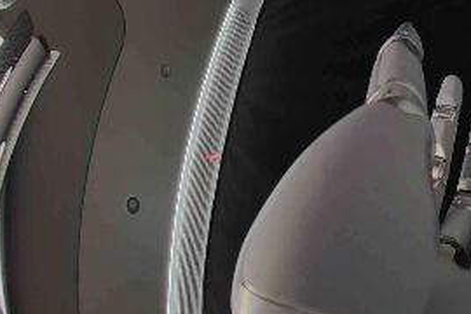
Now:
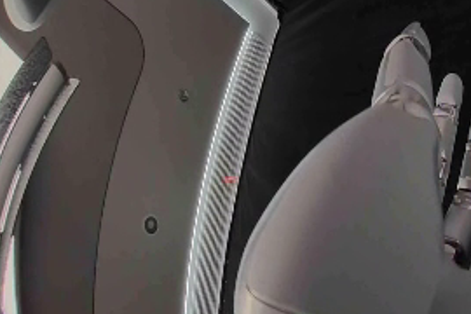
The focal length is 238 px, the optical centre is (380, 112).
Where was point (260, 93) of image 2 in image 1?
[243, 69]
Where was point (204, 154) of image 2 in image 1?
[187, 129]
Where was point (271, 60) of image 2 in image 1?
[254, 36]
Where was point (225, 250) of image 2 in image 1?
[208, 229]
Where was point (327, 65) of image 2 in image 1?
[311, 41]
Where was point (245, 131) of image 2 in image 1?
[227, 108]
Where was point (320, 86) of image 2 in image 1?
[303, 62]
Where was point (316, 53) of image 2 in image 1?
[300, 28]
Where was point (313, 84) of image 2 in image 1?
[296, 60]
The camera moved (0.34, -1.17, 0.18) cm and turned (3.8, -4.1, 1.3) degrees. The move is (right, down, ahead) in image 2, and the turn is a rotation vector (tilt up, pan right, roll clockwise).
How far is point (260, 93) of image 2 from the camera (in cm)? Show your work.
Same point in image 1: (243, 69)
Lens distortion: too large to triangulate
Estimated depth ≈ 157.1 cm
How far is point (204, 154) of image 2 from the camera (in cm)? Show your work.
Same point in image 1: (187, 129)
Lens distortion: too large to triangulate
Estimated depth ≈ 127.9 cm
